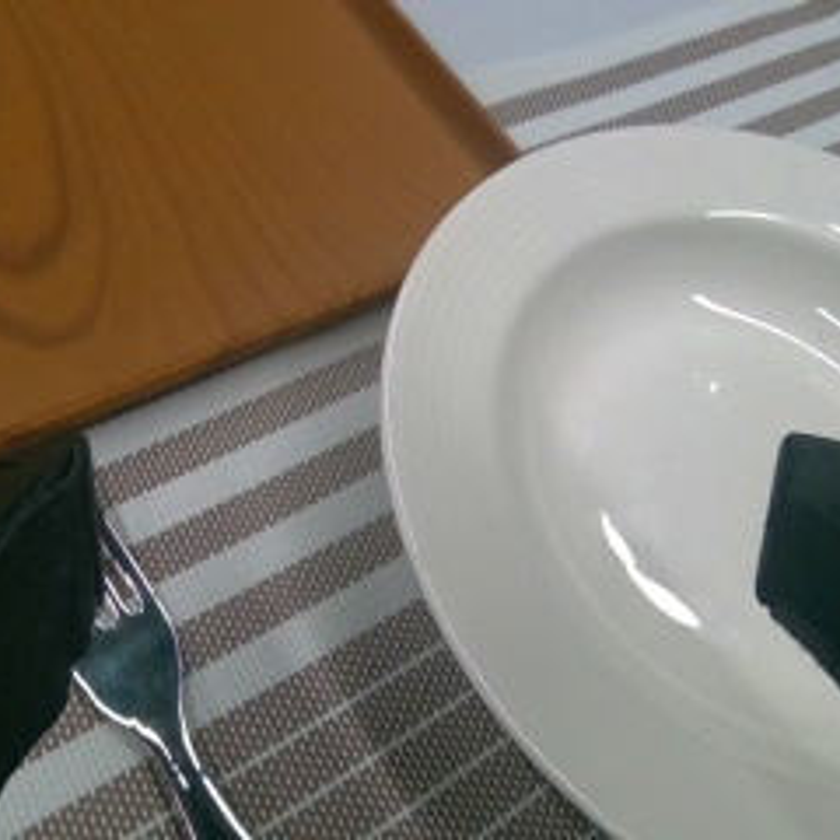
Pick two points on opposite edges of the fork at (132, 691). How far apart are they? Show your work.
Real span ~ 1.8 cm
Endpoints: (96, 705), (178, 675)
Span in the image = sqrt((178 - 96)**2 + (705 - 675)**2) = 87 px
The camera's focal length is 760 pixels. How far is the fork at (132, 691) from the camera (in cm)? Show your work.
Distance from the camera = focal length * real span / span in the image = 760 * 1.8 / 87 = 15.7 cm
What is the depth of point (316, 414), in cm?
20.7
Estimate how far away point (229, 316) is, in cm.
21.2
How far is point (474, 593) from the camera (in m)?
0.156
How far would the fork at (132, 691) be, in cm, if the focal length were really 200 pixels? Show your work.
Distance from the camera = focal length * real span / span in the image = 200 * 1.8 / 87 = 4.1 cm
